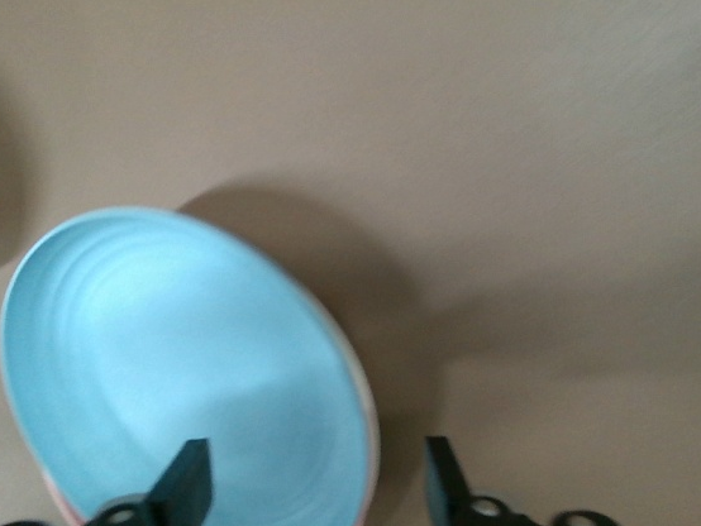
The blue plate @ (172,373) or pixel (596,443): which one is nearer the camera?
Pixel (596,443)
How far from the camera would you say pixel (268,137) is, in m?
0.237 m
What's the depth of pixel (607,32) in this frame, in m?
0.189 m
What's the distance to pixel (182,41) from the camera position, in m?
0.242 m
Judging from the image, how far is the blue plate @ (172,373) from pixel (268,137), in m?
0.132 m
What's the camera's distance to pixel (284,17), in m?
0.225 m
Find the distance between pixel (630,367) and pixel (413,73). Give it in m.
0.157 m
